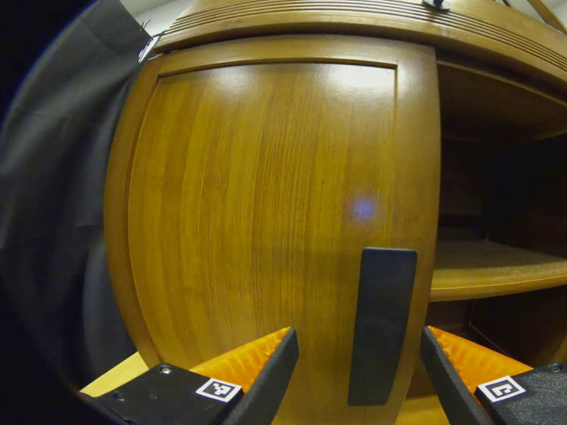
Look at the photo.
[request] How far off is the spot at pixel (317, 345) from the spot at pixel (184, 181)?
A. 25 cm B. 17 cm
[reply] B
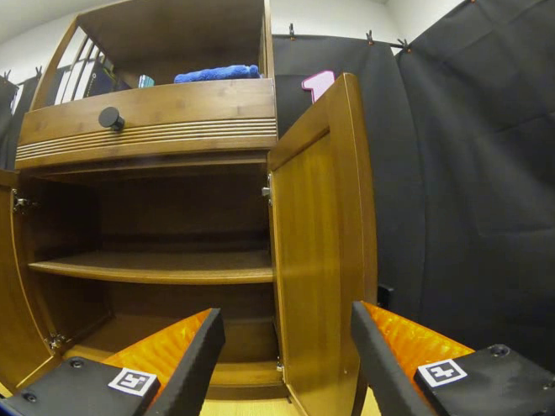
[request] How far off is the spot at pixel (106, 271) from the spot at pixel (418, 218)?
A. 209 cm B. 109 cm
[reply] B
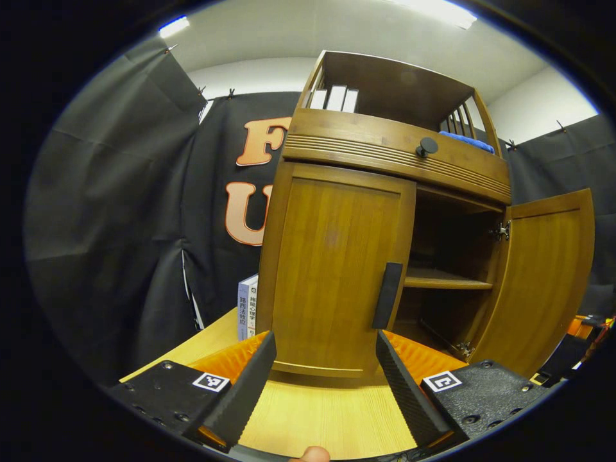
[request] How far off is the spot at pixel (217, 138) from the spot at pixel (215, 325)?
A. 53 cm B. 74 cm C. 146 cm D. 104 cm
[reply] D
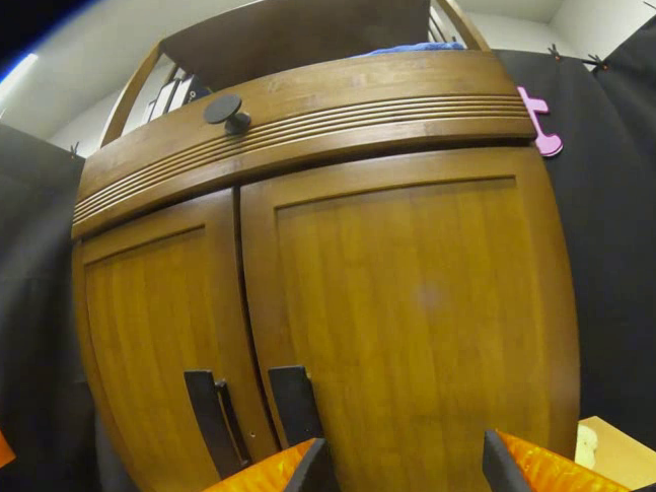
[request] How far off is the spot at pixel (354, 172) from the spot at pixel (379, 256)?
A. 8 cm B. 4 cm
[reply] A
